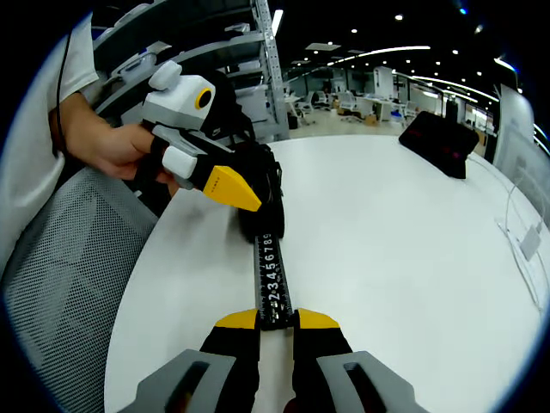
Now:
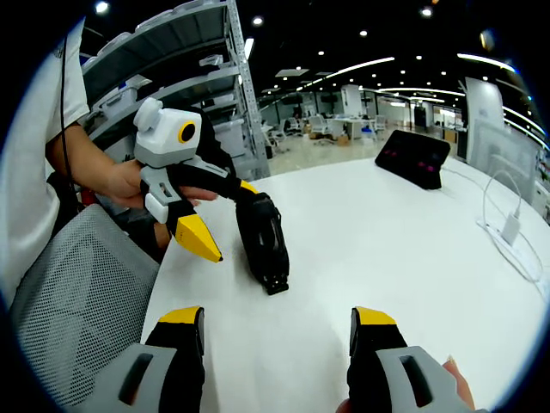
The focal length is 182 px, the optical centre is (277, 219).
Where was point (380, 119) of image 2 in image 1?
[411, 105]
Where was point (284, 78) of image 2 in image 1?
[315, 52]
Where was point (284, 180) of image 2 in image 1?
[301, 144]
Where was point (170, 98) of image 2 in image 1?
[190, 62]
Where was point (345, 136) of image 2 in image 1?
[374, 116]
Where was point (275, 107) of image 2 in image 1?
[304, 80]
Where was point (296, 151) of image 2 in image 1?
[321, 125]
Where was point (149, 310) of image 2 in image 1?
[139, 262]
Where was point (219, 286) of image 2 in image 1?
[210, 242]
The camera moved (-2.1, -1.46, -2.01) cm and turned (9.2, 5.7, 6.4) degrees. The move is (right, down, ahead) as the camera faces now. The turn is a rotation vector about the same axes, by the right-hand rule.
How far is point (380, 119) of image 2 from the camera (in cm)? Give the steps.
In image 1: (411, 105)
Lens distortion: too large to triangulate
Estimated depth ≈ 395.1 cm
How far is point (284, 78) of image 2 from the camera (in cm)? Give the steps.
In image 1: (315, 52)
Lens distortion: too large to triangulate
Estimated depth ≈ 449.1 cm
